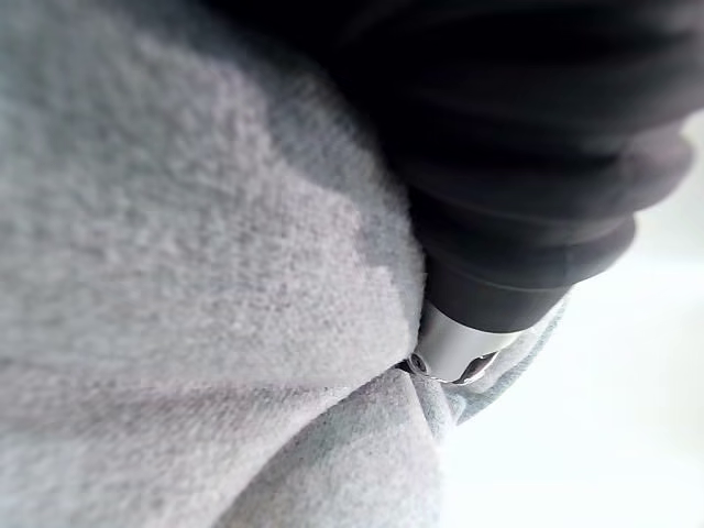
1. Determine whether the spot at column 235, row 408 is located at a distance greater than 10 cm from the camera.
no
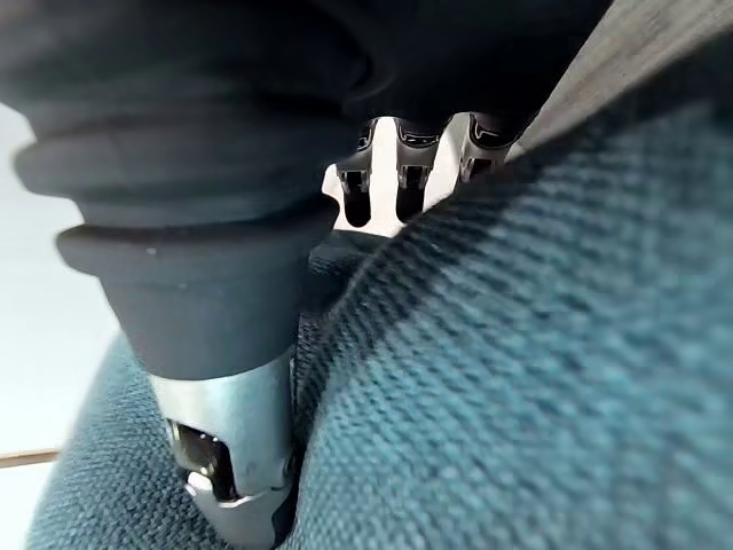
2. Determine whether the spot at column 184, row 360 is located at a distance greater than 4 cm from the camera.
yes
